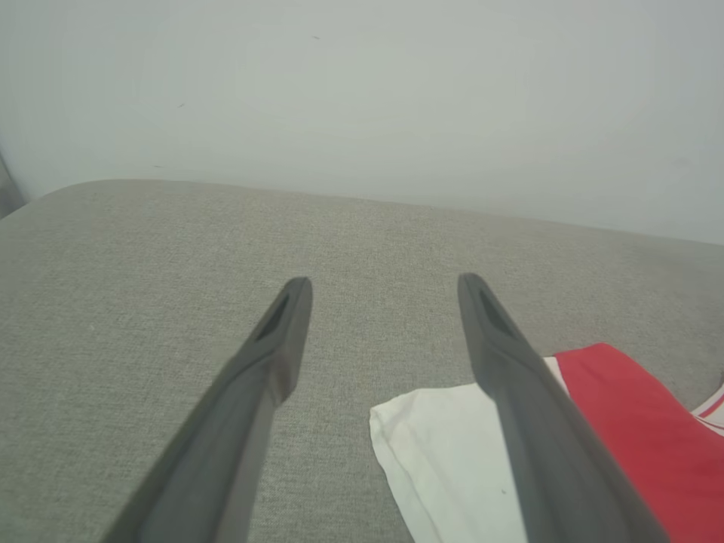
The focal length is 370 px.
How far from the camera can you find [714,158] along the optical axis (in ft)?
1.869

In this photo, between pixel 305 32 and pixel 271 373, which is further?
pixel 305 32

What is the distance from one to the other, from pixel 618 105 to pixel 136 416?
0.717 metres

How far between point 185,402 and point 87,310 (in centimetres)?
12.2

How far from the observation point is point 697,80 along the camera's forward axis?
19.83 inches

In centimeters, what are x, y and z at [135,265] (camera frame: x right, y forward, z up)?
(-19.3, 33.3, 0.6)

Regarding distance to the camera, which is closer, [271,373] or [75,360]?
[271,373]

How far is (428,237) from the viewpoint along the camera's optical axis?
400mm

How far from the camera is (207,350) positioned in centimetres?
26.3

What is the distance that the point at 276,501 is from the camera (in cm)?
19.6

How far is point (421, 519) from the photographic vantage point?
0.190m

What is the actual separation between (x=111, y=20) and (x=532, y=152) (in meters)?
0.665

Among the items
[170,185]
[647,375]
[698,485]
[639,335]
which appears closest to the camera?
[698,485]

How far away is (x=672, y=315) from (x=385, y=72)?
0.486 m

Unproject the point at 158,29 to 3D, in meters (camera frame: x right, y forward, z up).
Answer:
(-0.291, 0.533, 0.346)

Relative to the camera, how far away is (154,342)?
0.877ft

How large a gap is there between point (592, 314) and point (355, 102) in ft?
1.491

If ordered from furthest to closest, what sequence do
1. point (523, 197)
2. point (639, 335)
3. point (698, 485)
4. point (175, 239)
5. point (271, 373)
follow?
point (523, 197), point (175, 239), point (639, 335), point (698, 485), point (271, 373)

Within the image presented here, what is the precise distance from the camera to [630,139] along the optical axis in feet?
1.852

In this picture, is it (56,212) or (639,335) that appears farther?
(56,212)

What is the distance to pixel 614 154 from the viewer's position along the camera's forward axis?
583 mm

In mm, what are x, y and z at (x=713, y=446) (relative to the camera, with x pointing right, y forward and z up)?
(213, 197, -107)

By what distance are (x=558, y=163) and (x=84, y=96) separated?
0.781 m
